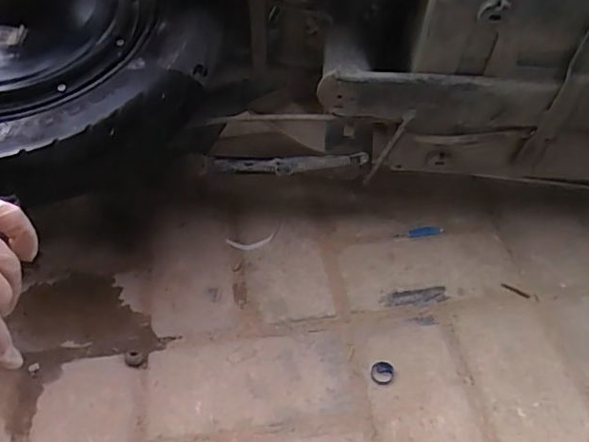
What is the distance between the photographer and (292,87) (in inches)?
23.85

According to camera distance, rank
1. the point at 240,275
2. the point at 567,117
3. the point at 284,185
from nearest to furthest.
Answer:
the point at 567,117 < the point at 240,275 < the point at 284,185

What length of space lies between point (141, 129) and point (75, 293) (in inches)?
8.45

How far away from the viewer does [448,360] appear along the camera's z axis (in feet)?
1.661

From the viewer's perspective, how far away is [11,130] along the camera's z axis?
420mm

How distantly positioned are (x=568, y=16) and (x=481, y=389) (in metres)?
0.323

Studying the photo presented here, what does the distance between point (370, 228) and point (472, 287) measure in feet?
0.423

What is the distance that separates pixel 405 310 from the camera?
21.49 inches

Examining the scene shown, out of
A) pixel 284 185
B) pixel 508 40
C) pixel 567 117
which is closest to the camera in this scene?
pixel 508 40

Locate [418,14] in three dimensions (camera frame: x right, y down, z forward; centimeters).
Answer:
(10.9, -18.2, 47.8)

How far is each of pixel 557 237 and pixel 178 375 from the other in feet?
1.418

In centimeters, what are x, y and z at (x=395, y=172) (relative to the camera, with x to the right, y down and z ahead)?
(11.1, -5.3, 59.5)

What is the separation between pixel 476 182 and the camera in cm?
62.2

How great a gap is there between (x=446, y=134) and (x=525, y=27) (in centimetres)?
11.9

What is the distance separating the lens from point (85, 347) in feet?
1.708

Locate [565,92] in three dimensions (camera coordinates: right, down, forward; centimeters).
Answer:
(23.3, -11.0, 46.5)

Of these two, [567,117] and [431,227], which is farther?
[431,227]

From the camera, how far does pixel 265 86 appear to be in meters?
0.622

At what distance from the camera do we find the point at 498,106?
1.602 feet

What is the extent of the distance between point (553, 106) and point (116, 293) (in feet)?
1.497

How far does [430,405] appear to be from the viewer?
476 mm

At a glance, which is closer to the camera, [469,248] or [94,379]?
[94,379]

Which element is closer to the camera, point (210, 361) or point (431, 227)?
point (210, 361)
